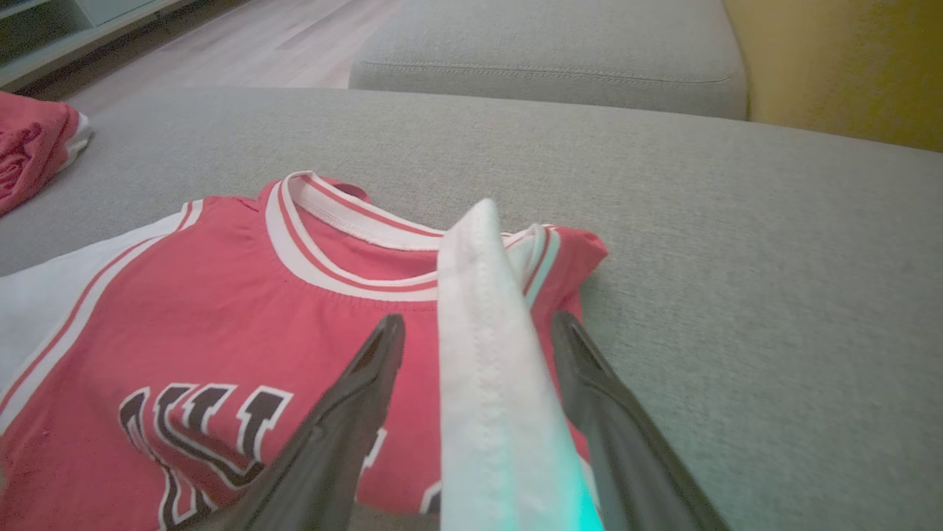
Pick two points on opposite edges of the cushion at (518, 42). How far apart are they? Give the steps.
Physical span ≈ 50.2 cm
Endpoints: (377, 31), (740, 60)
Apparent span = sqrt((740 - 377)^2 + (60 - 31)^2) = 364 px
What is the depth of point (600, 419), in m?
0.075
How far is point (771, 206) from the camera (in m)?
0.206
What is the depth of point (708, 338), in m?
0.158
